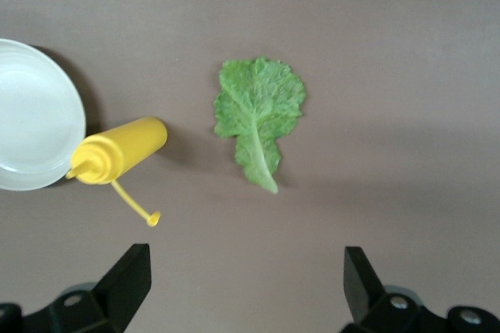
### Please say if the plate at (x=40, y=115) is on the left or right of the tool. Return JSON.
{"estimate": "left"}

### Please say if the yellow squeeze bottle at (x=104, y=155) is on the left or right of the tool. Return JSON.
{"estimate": "left"}

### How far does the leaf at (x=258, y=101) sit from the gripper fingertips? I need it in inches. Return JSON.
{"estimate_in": 10.9}

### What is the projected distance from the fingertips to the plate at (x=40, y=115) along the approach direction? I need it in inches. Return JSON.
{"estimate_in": 11.4}

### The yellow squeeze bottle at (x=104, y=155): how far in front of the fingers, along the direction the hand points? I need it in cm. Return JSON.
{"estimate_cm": 14.4}

